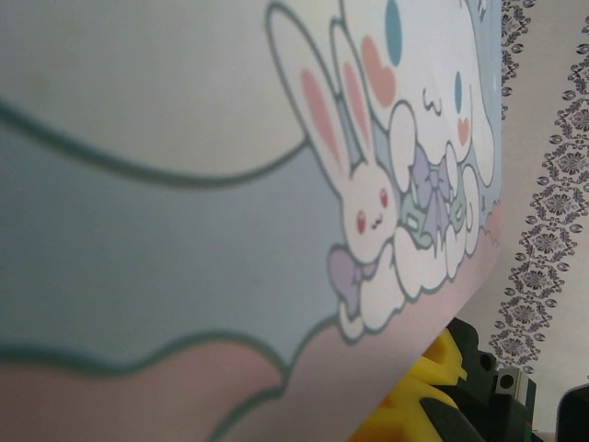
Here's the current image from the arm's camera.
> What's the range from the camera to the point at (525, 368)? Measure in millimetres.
Depth: 582 millimetres.
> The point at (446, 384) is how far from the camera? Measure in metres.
0.128 metres, roughly.
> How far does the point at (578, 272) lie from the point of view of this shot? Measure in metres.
The camera is 0.524 metres from the point at (578, 272).
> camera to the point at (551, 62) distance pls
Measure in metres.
Looks like 0.501 metres.
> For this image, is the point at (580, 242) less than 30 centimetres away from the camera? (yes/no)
No.
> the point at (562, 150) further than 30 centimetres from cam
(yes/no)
Yes.
